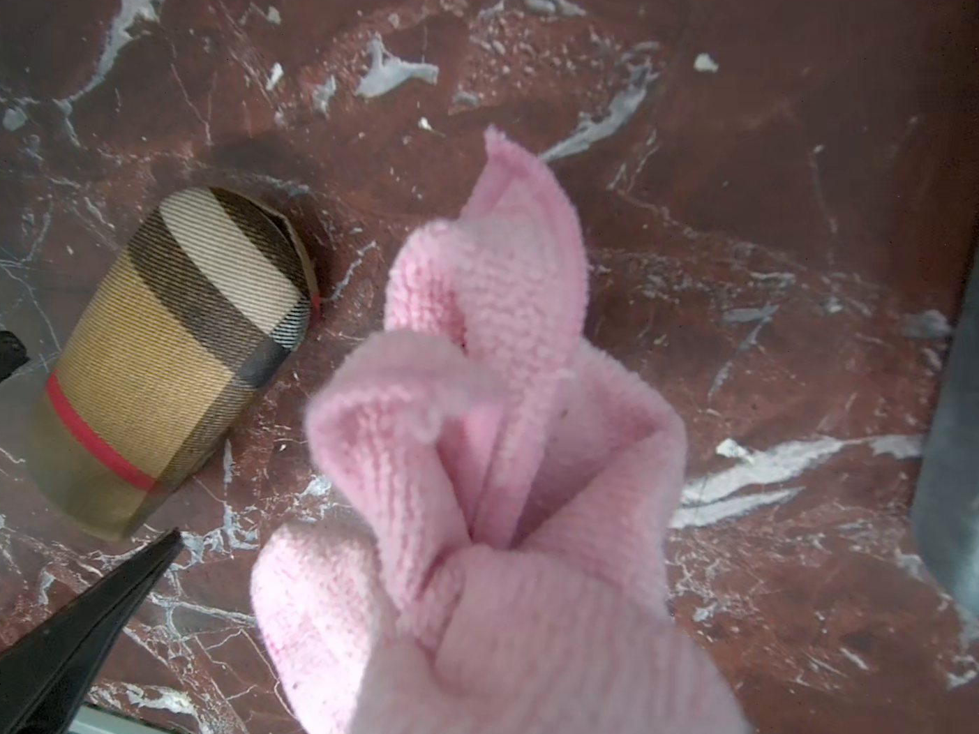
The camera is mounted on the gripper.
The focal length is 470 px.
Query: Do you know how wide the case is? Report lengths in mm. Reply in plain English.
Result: The real width of the case is roughly 58 mm.
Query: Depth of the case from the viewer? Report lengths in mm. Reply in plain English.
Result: The depth at the case is 149 mm.
